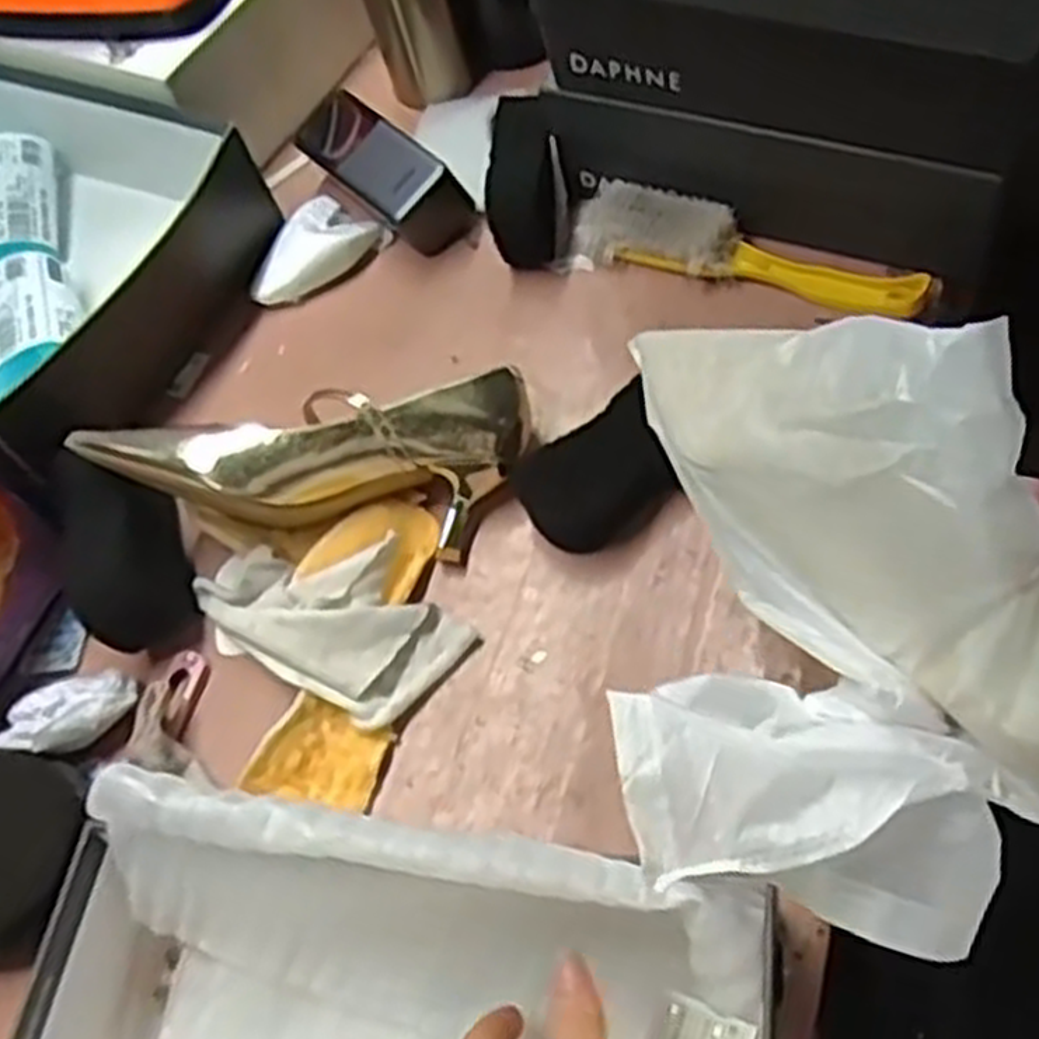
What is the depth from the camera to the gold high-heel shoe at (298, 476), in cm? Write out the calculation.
Edge pixels: (65, 450), (523, 380)
Physical size across the line of sight ≈ 25.6 cm
Apparent size = √((523 - 65)² + (450 - 380)²) = 463 px
Focal length ≈ 1110 px
Depth = focal length · physical size / apparent size = 1110 · 25.6 / 463 = 61.4 cm
